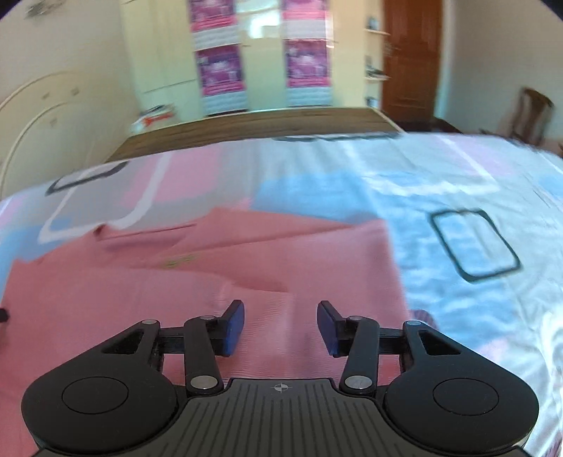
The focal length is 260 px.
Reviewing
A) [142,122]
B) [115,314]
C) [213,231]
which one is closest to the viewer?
[115,314]

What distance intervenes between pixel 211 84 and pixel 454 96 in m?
2.763

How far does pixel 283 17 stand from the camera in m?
1.571

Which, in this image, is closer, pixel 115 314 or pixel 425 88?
pixel 115 314

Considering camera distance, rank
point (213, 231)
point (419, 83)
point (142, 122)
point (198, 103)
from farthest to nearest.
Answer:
point (419, 83)
point (198, 103)
point (142, 122)
point (213, 231)

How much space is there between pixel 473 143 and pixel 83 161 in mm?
1805

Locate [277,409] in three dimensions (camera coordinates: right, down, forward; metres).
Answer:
(-0.001, 0.036, 0.048)

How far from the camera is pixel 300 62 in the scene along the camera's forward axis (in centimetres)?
188.0

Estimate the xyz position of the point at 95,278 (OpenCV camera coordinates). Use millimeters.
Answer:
(-219, 41, 248)

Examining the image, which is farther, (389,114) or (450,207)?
(389,114)

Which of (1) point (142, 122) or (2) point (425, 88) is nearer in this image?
(1) point (142, 122)

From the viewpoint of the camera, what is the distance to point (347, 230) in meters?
0.276

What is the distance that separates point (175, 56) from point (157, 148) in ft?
3.472

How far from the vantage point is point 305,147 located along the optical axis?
0.423 metres

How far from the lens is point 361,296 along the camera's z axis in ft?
0.720

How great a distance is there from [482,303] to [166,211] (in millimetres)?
390

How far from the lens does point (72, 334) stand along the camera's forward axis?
0.644 feet

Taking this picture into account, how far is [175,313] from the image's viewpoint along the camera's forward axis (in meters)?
0.217

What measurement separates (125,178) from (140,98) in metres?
2.188

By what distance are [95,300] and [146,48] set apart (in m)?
2.435

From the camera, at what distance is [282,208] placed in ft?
1.035

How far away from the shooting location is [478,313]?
189 mm

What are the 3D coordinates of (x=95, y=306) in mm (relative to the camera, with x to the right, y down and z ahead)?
(-198, 67, 222)
